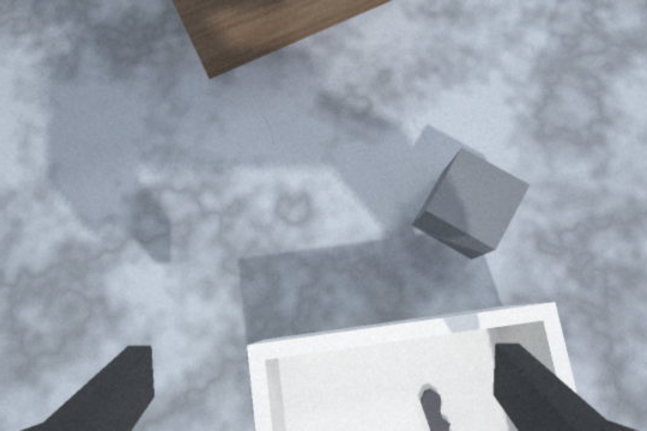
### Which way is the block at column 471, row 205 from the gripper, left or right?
I'd say right.

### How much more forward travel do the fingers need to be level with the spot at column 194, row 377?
Roughly 5.8 centimeters ahead of the tips.

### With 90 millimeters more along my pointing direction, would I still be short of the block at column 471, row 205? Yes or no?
No.

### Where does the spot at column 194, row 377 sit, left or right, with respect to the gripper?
Left, as far as I can tell.

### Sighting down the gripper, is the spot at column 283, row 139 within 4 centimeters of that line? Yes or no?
No.

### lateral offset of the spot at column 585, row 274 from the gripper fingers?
11.3 centimeters to the right to line up with the spot at column 585, row 274.

